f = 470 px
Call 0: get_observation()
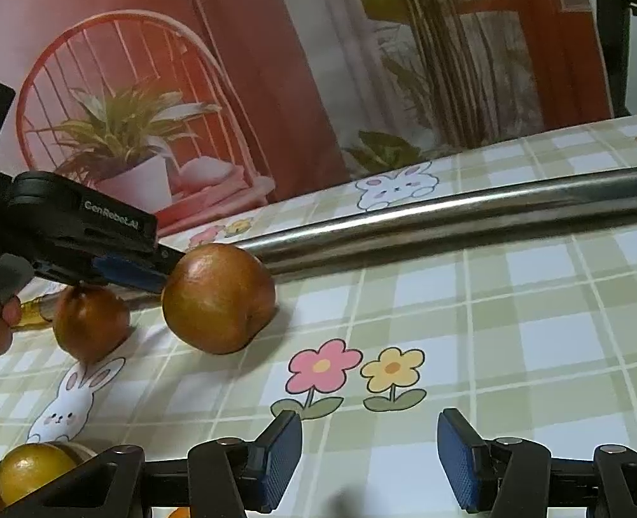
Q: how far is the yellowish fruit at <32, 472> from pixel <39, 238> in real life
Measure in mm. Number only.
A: 128
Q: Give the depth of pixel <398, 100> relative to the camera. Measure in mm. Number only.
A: 619
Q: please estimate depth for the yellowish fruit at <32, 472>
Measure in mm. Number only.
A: 187
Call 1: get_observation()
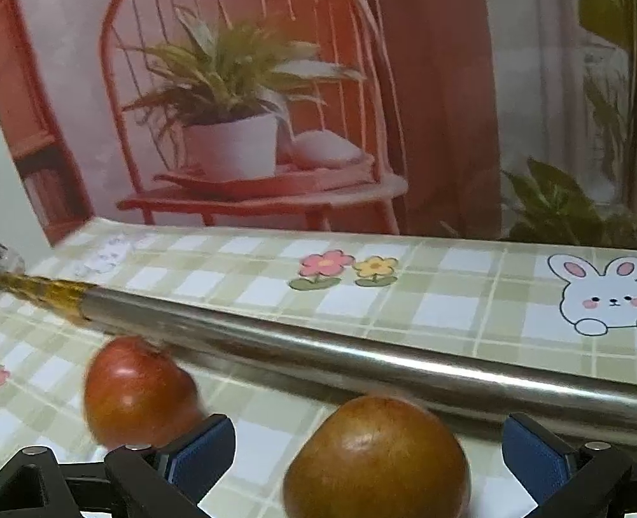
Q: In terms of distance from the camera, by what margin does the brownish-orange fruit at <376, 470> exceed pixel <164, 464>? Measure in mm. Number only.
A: 48
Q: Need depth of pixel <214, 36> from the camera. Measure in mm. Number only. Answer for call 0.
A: 603
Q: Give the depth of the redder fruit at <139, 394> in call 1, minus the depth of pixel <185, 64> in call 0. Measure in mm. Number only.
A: -417
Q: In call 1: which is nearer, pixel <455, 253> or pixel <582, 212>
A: pixel <455, 253>
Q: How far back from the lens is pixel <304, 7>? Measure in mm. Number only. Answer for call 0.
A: 571
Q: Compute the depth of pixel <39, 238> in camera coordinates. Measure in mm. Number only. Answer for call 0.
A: 243
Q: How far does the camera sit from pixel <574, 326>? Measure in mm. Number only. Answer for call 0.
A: 195
